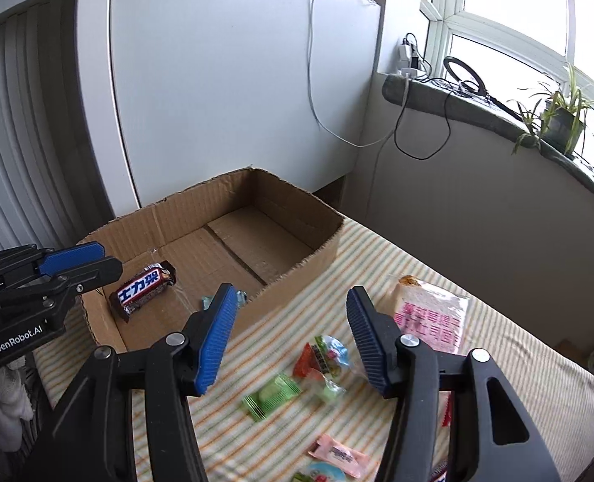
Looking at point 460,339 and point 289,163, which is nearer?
point 460,339

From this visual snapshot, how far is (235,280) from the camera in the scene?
0.269 meters

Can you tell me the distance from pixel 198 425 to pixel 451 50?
155.8 cm

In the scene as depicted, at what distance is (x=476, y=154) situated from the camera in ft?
1.576

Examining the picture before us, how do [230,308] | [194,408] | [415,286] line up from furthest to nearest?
1. [415,286]
2. [194,408]
3. [230,308]

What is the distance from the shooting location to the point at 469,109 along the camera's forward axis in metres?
0.443

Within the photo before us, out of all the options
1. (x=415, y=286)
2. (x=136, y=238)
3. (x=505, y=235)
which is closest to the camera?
(x=415, y=286)

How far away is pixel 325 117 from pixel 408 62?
0.369 meters

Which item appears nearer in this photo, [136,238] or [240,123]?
[136,238]

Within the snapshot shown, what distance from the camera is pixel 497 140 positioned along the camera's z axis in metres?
0.425

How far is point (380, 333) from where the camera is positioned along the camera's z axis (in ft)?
0.253

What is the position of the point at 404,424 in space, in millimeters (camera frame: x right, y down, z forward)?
(23, 40, 41)

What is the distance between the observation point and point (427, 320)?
8.16 inches

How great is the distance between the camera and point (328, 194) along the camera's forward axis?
0.822 meters

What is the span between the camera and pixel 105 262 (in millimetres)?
133

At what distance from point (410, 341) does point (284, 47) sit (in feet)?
1.449

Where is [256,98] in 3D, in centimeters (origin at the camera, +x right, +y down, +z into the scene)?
(-6.4, -22.9, 36.3)

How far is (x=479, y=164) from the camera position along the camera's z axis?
19.04 inches

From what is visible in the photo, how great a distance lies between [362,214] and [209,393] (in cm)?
72.5

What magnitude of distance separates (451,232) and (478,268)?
5.47 inches

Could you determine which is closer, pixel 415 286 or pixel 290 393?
pixel 290 393

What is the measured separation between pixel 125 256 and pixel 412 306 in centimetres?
31.8

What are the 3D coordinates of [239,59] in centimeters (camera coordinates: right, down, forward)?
(-8.1, -26.1, 29.4)
